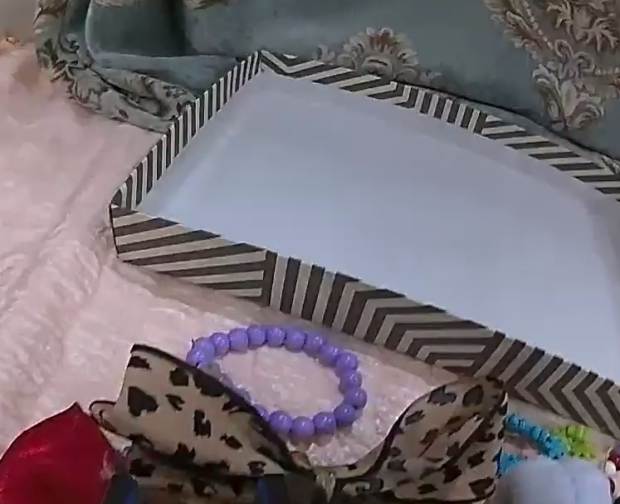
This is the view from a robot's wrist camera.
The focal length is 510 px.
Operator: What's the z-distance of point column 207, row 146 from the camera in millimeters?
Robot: 319
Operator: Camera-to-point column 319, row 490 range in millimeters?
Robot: 137
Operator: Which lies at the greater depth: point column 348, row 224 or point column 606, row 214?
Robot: point column 606, row 214
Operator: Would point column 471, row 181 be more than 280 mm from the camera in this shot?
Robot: Yes.
